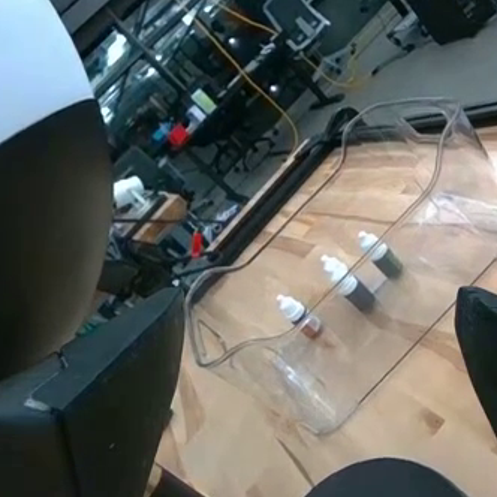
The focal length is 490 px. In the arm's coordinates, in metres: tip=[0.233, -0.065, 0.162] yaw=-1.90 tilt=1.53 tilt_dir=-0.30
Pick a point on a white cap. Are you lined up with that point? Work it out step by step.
White cap: at (292, 309)
Going straight down, the gripper lands: right of the picture
Offset right in the picture: about -0.131 m
Offset up in the picture: about 0.287 m
Picture right, in the arm's axes = (cos(yaw), sin(yaw)) = (cos(-1.90), sin(-1.90)) = (-0.323, -0.946)
Picture up, in the arm's axes = (-sin(yaw), cos(yaw)) = (0.946, -0.323)
Move = offset right * picture right + offset up * picture up = -0.131 * (-0.323, -0.946) + 0.287 * (0.946, -0.323) = (0.314, 0.031) m
New position = tip + move = (0.233, -0.065) + (0.314, 0.031) = (0.547, -0.034) m
Distance to move = sqrt(0.314^2 + 0.031^2) = 0.316 m
Lined up (within 0.02 m)? 0.316 >= 0.02, so no
